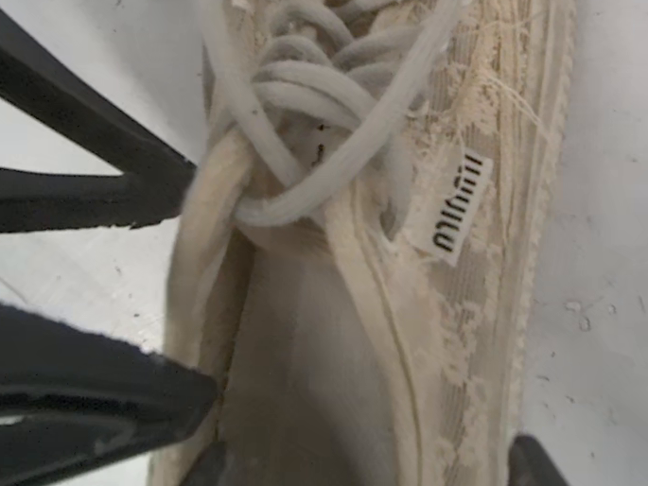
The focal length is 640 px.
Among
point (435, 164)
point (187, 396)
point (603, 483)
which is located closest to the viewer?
point (187, 396)

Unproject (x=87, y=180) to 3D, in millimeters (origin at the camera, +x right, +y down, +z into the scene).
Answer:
(-54, -15, 149)

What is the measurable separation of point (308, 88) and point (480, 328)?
58 millimetres

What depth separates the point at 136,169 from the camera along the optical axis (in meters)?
0.145

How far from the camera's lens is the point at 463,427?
0.433 feet

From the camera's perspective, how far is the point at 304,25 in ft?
0.475

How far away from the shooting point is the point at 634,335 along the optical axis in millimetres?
172

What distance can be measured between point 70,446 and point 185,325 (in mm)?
28

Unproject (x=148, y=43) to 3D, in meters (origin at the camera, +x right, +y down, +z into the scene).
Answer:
(-0.062, -0.067, 0.223)

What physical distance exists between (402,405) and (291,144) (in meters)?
0.050

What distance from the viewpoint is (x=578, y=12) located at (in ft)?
0.589

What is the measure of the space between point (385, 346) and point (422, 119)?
45 mm

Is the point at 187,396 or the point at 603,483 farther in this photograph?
the point at 603,483

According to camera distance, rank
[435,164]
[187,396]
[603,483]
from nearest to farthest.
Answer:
[187,396] < [435,164] < [603,483]

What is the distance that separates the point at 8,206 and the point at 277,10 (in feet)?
0.237

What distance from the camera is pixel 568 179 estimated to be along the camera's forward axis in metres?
0.179

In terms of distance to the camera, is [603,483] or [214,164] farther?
[603,483]

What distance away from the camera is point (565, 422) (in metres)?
0.177

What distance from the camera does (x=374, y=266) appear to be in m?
0.119

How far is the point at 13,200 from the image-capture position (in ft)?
0.473

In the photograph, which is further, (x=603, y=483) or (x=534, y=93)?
(x=603, y=483)

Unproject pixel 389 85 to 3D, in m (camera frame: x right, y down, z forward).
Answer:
(0.013, -0.030, 0.125)
